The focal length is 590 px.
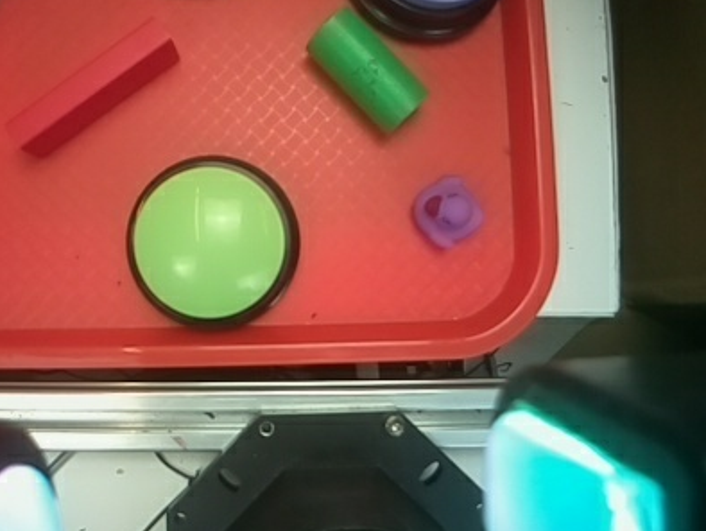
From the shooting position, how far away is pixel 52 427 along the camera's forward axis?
0.898 ft

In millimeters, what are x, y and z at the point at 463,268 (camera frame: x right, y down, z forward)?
(58, 1, 318)

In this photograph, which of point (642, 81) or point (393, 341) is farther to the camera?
point (642, 81)

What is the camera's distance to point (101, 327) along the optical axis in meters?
0.286

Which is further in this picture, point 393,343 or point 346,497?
point 393,343

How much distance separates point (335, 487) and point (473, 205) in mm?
152

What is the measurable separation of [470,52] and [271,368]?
0.647 ft

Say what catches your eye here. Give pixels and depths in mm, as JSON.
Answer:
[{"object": "green button", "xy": [214, 241], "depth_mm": 264}, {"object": "green cylinder", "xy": [366, 72], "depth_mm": 285}, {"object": "small purple duck", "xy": [450, 212], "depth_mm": 293}, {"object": "long narrow red bar", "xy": [95, 85], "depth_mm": 266}]

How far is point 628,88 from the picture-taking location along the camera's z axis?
39.4 centimetres

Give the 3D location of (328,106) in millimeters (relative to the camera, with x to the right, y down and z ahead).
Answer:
(-12, -83, 307)

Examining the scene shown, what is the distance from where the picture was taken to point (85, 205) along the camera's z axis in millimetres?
287

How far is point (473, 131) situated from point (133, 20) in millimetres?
189

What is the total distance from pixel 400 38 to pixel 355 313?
14.7 centimetres

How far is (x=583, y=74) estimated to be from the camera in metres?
0.339

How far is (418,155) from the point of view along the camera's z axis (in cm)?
31.5

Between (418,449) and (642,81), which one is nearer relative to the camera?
(418,449)

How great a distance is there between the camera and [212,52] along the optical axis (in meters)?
0.299

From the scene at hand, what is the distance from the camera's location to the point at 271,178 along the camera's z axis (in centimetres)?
29.4
